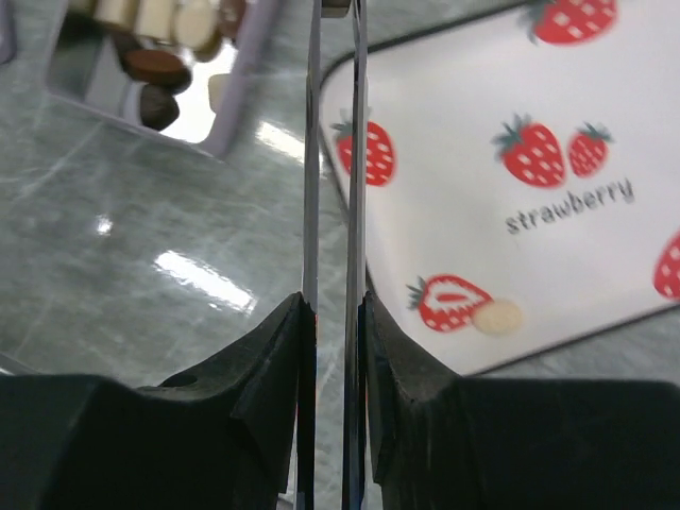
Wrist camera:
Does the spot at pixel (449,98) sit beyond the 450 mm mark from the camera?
no
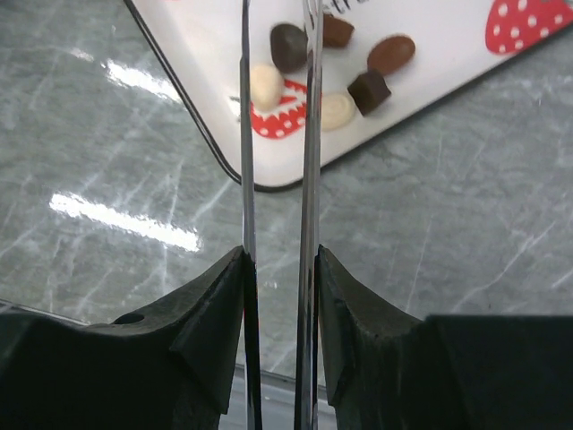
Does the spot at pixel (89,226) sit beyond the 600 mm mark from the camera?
no
